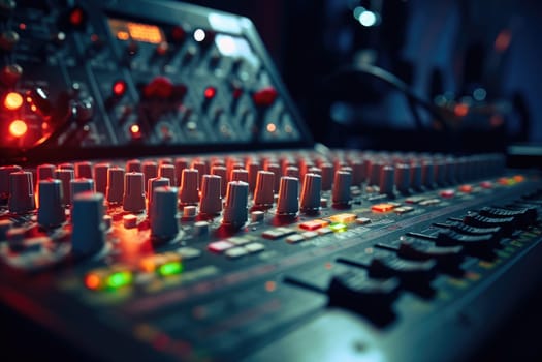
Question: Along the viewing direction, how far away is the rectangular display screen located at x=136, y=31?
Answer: Somewhere near 0.512 metres.

